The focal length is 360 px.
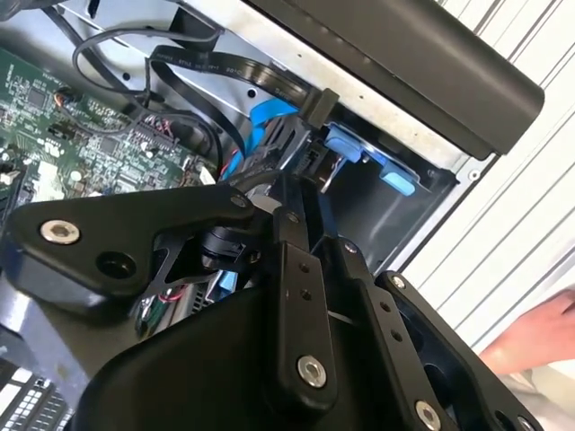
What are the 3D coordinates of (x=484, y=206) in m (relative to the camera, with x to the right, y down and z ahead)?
(0.193, -0.007, 0.343)

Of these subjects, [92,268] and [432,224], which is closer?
[92,268]

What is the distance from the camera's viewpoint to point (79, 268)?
6.6cm

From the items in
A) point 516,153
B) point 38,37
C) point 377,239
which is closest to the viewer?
point 377,239

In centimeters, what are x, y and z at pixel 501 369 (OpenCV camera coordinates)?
(32.8, 23.7, 53.5)

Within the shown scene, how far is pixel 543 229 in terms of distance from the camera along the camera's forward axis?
35.5cm

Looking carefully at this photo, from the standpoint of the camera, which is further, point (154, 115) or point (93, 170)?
point (93, 170)

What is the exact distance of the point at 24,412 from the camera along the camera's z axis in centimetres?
40.2

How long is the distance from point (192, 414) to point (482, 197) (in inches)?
13.76

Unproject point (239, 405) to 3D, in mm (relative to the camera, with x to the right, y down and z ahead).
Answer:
(-8, 34, 63)

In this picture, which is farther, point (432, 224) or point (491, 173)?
point (491, 173)

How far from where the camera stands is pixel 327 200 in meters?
0.156

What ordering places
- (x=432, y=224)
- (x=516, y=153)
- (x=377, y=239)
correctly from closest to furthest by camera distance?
(x=432, y=224) < (x=377, y=239) < (x=516, y=153)

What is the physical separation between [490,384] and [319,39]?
0.392 feet

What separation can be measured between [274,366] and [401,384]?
0.087ft

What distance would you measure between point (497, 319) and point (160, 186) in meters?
0.395

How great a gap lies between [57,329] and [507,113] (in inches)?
6.47

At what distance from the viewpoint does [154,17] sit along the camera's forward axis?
18.3 cm

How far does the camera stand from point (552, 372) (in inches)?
24.32

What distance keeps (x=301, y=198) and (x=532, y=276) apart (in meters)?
0.361

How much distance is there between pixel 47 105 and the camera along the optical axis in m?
0.275

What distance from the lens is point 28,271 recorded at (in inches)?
2.56

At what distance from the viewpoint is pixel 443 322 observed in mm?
108
